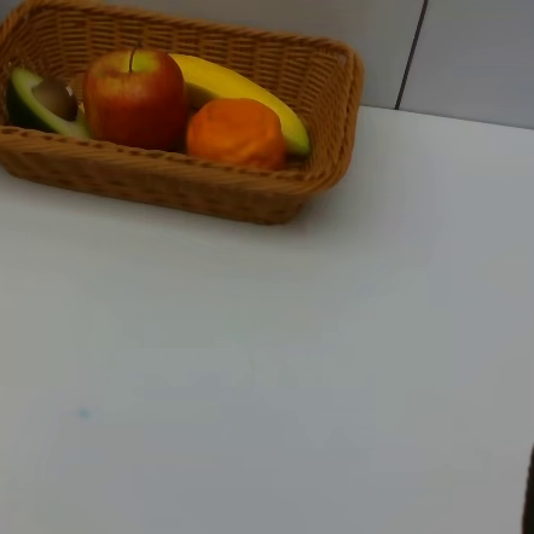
Quick one: is the orange at (236, 132) under 3 centimeters wide?
(A) Yes
(B) No
(B)

Does the tan basket at (50, 36) or the apple at (137, 105) sit farther from the camera?
(A) the apple
(B) the tan basket
(B)

